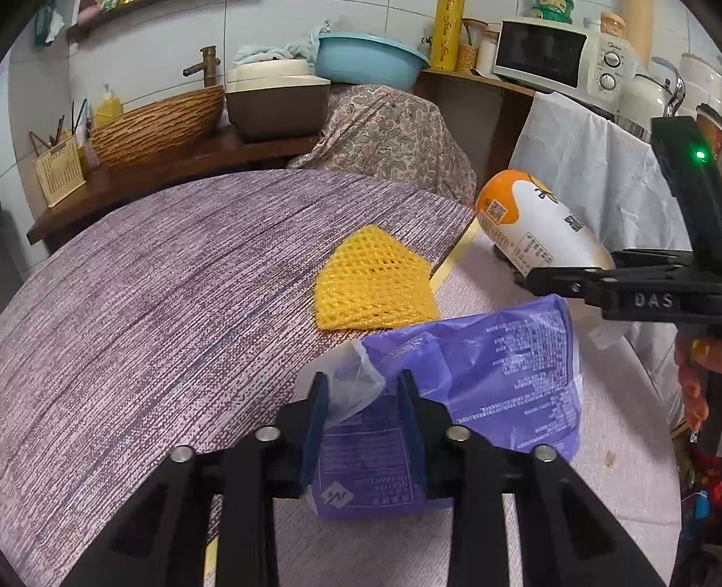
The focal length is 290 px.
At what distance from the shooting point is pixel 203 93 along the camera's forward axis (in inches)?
18.49

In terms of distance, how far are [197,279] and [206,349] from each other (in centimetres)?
7.7

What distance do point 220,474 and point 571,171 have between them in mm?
731

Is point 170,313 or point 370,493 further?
point 170,313

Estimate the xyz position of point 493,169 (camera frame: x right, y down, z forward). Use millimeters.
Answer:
(475, -452, 908)

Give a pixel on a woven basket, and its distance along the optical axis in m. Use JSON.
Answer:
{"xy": [159, 124], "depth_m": 0.427}

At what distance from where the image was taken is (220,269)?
0.754ft

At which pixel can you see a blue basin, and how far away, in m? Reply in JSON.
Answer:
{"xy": [370, 60], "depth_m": 0.563}

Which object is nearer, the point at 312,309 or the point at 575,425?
the point at 575,425

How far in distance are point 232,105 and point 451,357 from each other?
61.9cm

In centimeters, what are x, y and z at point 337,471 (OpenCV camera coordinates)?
(-1.0, 7.7, 11.0)

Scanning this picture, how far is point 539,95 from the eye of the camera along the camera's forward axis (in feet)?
1.647

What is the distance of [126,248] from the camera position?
247mm

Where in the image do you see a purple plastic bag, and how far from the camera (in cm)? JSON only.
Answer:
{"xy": [482, 381], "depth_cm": 13.3}

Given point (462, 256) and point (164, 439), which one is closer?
point (164, 439)

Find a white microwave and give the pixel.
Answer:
(561,53)

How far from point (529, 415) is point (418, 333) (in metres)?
0.076

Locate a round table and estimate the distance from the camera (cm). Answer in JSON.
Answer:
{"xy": [140, 319], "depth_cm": 18.3}

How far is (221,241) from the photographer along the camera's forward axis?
0.259 m

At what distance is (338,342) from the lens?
0.614 feet

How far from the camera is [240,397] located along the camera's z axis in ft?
0.500

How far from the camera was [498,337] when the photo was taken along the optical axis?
0.451 feet
